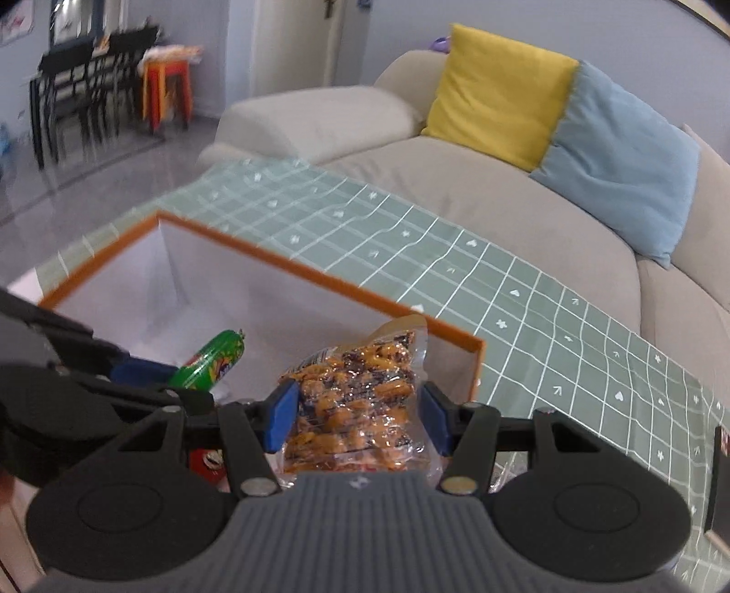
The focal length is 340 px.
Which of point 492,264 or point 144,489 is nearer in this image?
point 144,489

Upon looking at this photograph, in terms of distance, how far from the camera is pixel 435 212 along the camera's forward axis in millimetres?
552

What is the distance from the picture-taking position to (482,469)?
0.202ft

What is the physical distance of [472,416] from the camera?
90 mm

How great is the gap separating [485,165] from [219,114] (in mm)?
1877

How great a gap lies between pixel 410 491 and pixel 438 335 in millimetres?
167

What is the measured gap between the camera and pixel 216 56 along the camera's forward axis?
5.228 ft

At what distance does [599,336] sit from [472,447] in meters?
0.456

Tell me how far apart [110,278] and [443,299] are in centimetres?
35.5

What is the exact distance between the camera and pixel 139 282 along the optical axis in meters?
0.270

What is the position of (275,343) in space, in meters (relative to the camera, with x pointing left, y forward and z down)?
(0.076, 0.300, 0.033)

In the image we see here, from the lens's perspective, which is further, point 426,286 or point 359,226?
point 359,226

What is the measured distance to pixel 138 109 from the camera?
6.273 ft

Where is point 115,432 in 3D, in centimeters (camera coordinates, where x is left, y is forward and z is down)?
(7.4, 7.8, 3.8)

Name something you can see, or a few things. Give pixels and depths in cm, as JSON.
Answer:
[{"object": "green grid-patterned cloth", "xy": [502, 283], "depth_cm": 44.7}, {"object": "yellow cushion", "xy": [497, 91], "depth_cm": 75.4}, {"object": "light blue cushion", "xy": [621, 160], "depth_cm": 59.7}, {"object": "sausage stick", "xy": [212, 361], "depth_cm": 19.7}, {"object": "beige fabric sofa", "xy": [479, 201], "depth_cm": 60.1}]

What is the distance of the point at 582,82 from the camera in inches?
23.58

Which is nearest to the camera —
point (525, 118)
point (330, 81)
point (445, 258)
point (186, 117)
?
point (445, 258)

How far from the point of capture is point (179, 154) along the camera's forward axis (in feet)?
5.243
